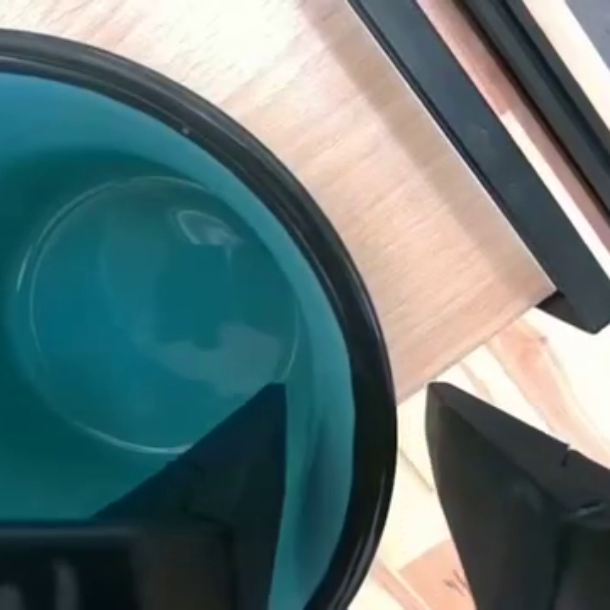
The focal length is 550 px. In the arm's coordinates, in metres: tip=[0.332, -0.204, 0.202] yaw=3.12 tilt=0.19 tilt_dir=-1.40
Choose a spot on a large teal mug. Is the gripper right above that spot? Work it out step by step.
Large teal mug: at (55, 263)
Going straight down, the gripper lands at: (356, 402)
Gap right in the picture ≈ -0.089 m
Gap up in the picture ≈ 0.021 m
Picture right, in the arm's axes = (cos(yaw), sin(yaw)) = (cos(3.12), sin(3.12)) = (-1.000, 0.022)
Picture up, in the arm's axes = (-sin(yaw), cos(yaw)) = (-0.022, -1.000)
Move = gap right × picture right + gap up × picture up = -0.089 × (-1.000, 0.022) + 0.021 × (-0.022, -1.000) = (0.089, -0.023) m
New position = tip + move = (0.332, -0.204) + (0.089, -0.023) = (0.421, -0.227) m
Length of the move = √(0.089² + (-0.023)²) = 0.092 m
Lined up (within 0.02 m)? 0.092 ≥ 0.02, so no
